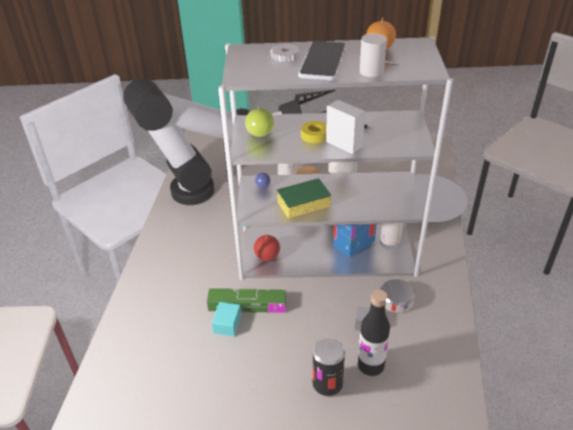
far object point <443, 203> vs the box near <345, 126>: Point <443, 203>.
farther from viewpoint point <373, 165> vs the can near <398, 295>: Point <373, 165>.
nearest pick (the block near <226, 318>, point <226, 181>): The block near <226, 318>.
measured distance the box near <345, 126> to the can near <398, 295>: 0.44 m.
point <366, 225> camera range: 1.56 m.
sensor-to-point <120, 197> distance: 2.42 m.
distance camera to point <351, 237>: 1.54 m.
